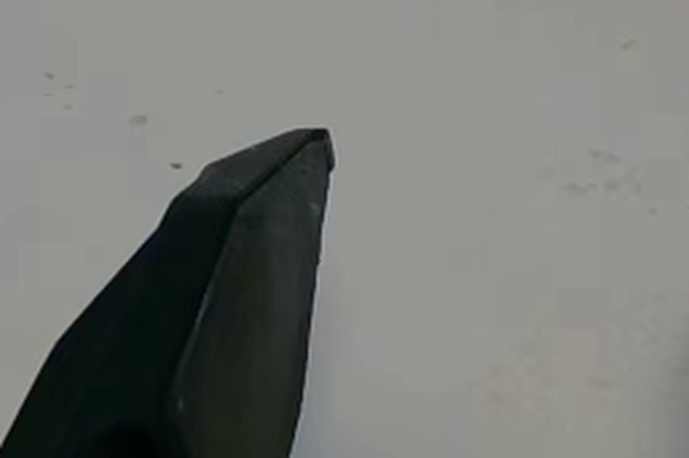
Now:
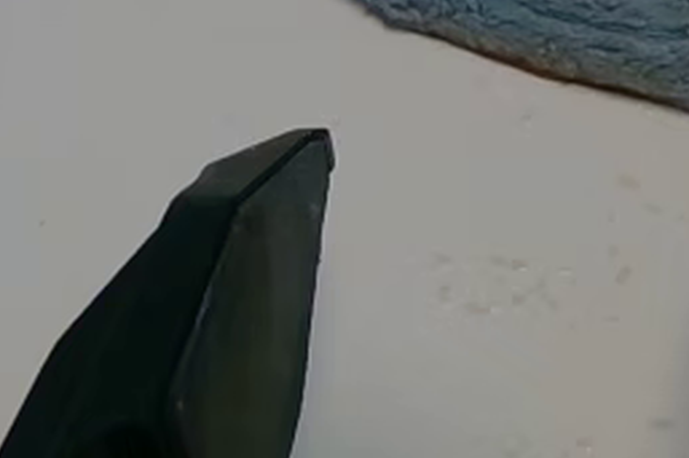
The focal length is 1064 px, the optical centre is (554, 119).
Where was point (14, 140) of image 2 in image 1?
[173, 70]
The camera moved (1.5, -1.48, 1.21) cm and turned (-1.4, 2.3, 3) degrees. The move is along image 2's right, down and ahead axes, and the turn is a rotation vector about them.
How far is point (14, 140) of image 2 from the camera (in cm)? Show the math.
Same point in image 1: (173, 70)
Lens distortion: small
Corrected for the turn = (173, 70) rotated by (1.4, -2.3, -3) degrees = (121, 64)
Parallax in x = 121 - 14 = 107 px
Pixels from centre = 121 - 554 = -433 px
Depth = (focal length * move right - pixels from centre * move ahead) / parallax = (1064 * 1.5 - (-433) * 1.21) / 107 = (1596 - (-523.93)) / 107 = 2119.93 / 107 = 19.8 cm
